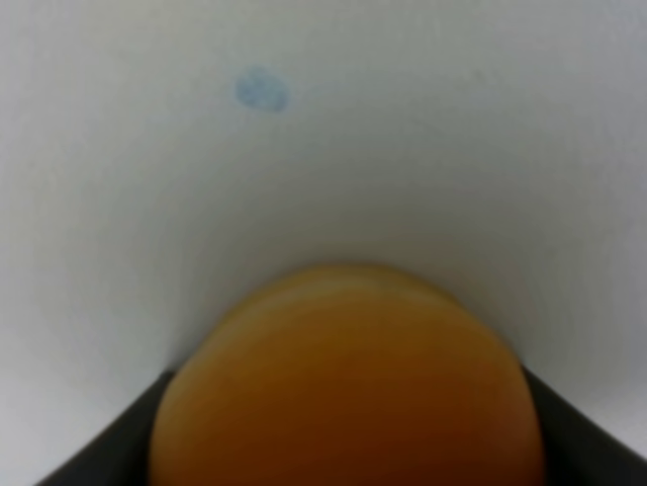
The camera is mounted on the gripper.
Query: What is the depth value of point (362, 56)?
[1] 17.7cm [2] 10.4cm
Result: 2
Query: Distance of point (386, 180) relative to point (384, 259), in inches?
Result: 0.6in
